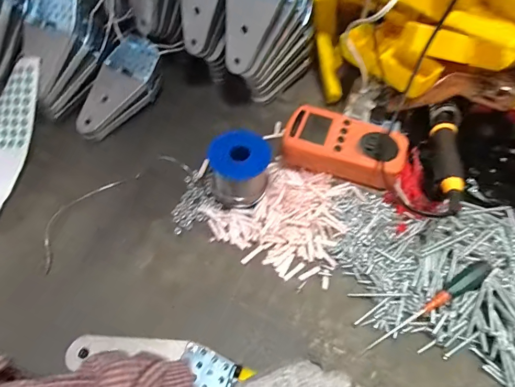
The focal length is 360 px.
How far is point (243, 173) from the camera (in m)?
0.374
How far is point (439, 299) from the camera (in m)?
0.334
